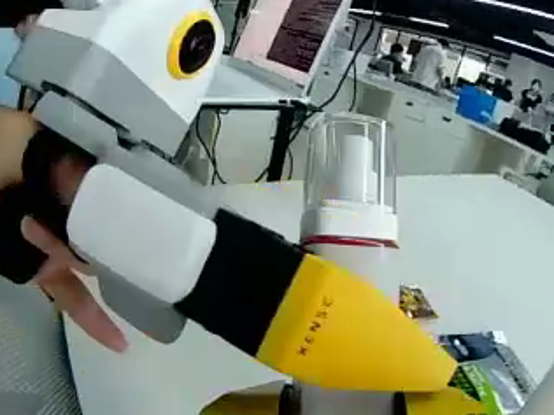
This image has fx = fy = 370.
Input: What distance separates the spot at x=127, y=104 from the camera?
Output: Maybe 11.7 cm.
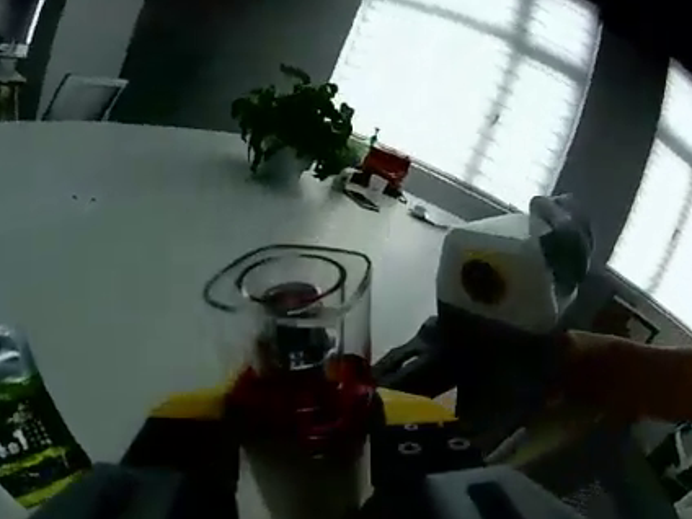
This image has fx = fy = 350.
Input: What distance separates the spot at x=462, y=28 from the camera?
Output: Maybe 194.0 cm.
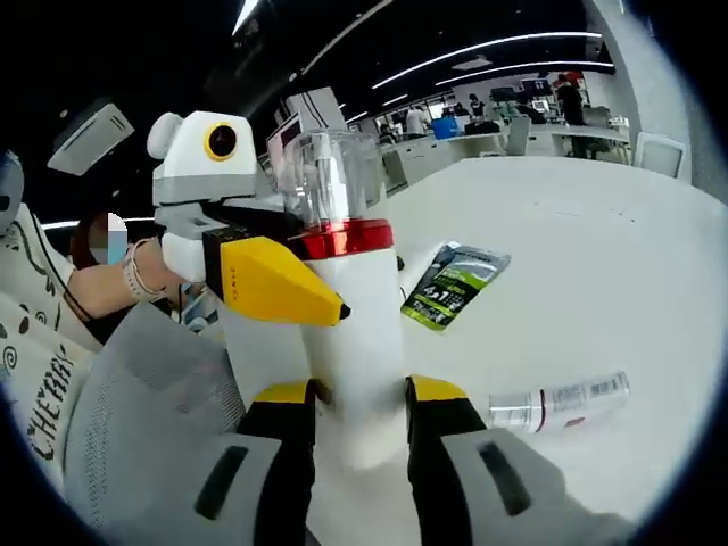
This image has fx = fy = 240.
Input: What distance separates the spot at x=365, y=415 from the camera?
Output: Maybe 8.8 cm.
